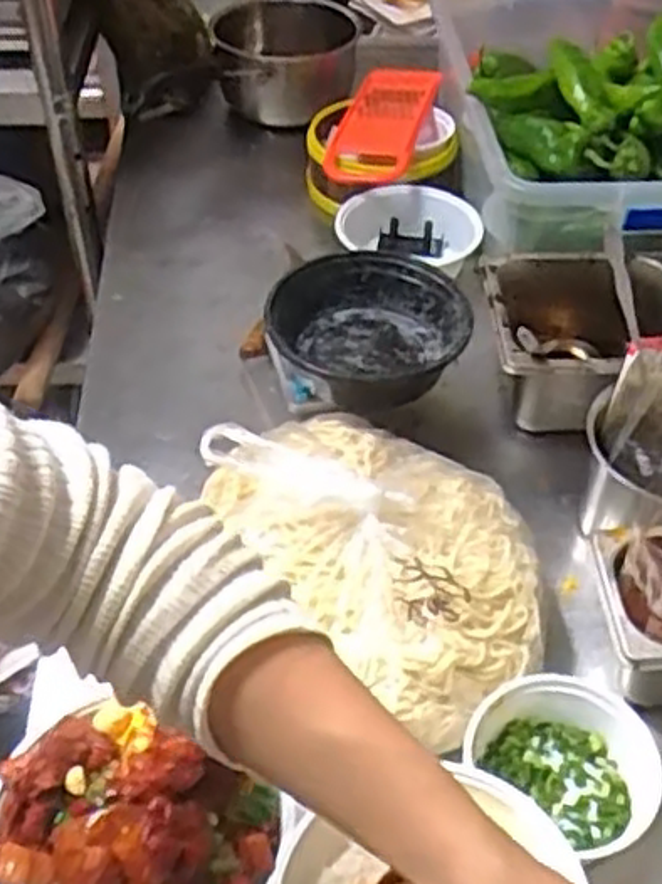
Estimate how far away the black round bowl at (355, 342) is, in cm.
86.1
